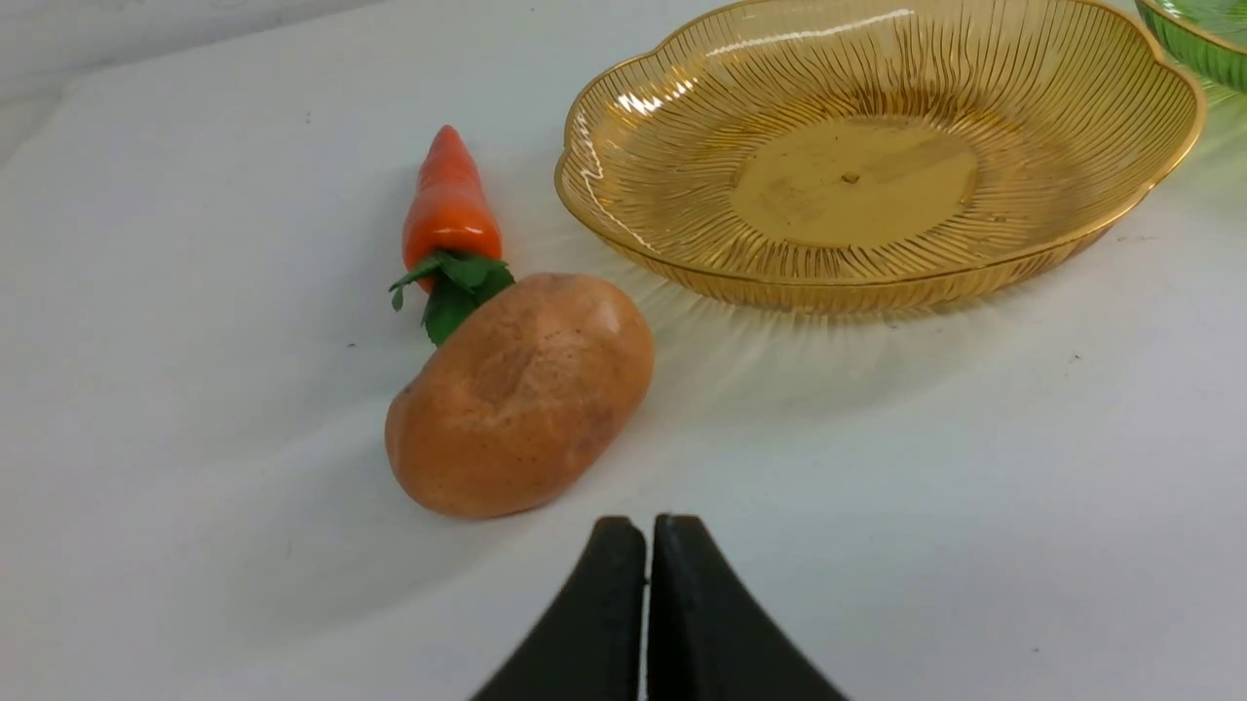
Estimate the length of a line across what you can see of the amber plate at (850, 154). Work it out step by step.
Actual span ≈ 23.5 cm
Edges: (561, 156), (1184, 156)
Span in pixels = 1184 - 561 = 623 px
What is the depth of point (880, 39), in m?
0.434
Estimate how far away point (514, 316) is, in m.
0.267
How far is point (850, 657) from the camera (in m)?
0.229
